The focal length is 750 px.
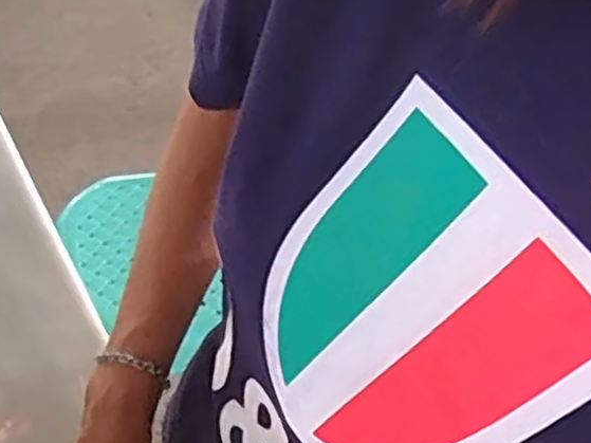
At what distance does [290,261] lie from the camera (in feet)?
0.878

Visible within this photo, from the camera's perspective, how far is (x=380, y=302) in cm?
24.9

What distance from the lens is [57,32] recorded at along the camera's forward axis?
185.3cm

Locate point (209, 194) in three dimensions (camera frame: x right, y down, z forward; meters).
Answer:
(-0.050, -0.016, 0.430)

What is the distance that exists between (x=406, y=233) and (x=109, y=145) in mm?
1545

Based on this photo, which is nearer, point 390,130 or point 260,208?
point 390,130

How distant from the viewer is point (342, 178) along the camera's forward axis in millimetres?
252

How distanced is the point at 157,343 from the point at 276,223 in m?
0.183

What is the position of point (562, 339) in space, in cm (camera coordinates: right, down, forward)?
(6.7, 3.1, 20.9)

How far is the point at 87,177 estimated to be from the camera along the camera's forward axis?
1676 millimetres

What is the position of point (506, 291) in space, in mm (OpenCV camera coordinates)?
(56, 20, 220)

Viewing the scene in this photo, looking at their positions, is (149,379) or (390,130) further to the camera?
(149,379)

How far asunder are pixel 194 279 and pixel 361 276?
0.652 ft

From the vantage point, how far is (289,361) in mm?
276

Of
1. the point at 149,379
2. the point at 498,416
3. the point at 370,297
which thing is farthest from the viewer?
the point at 149,379

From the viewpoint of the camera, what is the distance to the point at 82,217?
89.3 centimetres

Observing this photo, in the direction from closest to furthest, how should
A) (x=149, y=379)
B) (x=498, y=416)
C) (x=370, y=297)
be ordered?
(x=498, y=416) < (x=370, y=297) < (x=149, y=379)

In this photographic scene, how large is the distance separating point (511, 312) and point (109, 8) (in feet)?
6.263

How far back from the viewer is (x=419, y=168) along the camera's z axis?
236 millimetres

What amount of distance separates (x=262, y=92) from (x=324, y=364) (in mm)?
97

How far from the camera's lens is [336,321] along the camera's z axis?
260mm

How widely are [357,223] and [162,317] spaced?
0.204 metres
